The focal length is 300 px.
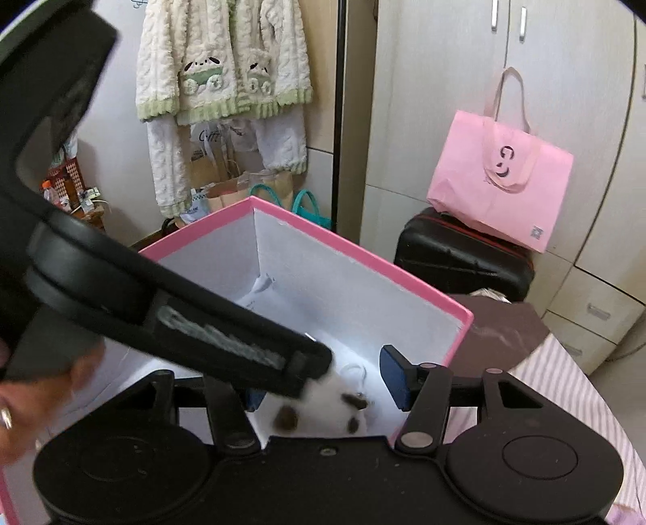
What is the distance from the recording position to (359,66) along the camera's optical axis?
2.668ft

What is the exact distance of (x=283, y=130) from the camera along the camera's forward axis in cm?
99.3

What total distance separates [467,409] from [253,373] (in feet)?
0.709

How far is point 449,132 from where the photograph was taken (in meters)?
0.618

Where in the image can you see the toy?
[323,408]

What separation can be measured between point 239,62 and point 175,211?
1.705ft

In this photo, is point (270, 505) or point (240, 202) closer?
point (270, 505)

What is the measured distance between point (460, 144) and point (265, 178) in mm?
695

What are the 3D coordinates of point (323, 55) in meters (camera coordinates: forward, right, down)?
(0.807, -0.010, -0.785)

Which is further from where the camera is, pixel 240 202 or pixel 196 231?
pixel 240 202

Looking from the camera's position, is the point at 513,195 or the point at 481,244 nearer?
the point at 513,195

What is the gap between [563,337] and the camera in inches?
31.21

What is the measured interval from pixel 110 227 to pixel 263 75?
1029 millimetres

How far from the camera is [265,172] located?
1.064 m

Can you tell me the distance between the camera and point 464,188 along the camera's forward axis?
62.5 cm

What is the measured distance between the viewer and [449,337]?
176 mm

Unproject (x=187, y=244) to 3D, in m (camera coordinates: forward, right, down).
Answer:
(0.224, -0.112, -0.033)

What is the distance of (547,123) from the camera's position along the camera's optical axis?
0.508 meters
